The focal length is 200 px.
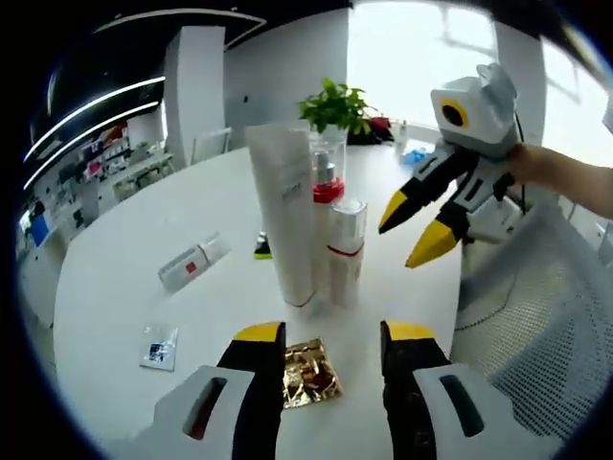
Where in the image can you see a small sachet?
[160, 347]

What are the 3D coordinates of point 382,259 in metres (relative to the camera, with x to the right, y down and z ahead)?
(0.081, 0.033, 0.285)

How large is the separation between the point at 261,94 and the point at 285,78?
1.464ft

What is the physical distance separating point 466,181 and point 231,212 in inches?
16.61

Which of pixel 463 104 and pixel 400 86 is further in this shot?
pixel 400 86

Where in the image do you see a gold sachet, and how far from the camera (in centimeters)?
(311, 372), 15.6 centimeters

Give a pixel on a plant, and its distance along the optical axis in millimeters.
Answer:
[335,105], 801 millimeters

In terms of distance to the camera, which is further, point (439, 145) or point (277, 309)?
point (277, 309)

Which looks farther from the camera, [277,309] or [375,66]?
[375,66]

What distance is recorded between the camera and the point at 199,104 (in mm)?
1751

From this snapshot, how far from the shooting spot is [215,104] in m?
1.938

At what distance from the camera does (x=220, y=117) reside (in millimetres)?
2115

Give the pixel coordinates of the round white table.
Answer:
[124,287]

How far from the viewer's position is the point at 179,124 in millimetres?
1658

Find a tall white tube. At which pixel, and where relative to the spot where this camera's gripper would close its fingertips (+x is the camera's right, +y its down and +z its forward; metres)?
(285,216), offset (-0.024, -0.063, 0.005)

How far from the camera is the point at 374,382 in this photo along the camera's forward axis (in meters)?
0.146

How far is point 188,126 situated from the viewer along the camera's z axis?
5.826 feet

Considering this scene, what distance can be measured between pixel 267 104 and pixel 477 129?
296.5 centimetres

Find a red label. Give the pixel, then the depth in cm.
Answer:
(192, 264), 24.6 cm

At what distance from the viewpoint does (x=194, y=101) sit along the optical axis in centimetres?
166.7

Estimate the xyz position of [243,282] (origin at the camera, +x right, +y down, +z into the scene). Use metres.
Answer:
(-0.109, 0.061, 0.248)

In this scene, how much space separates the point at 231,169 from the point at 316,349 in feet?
2.412

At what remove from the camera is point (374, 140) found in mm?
1084
